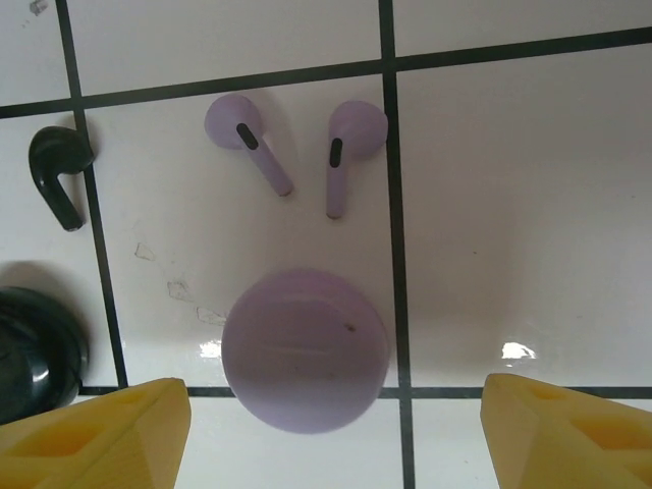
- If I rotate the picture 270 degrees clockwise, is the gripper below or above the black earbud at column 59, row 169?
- above
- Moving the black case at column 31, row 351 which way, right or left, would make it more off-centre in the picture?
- left
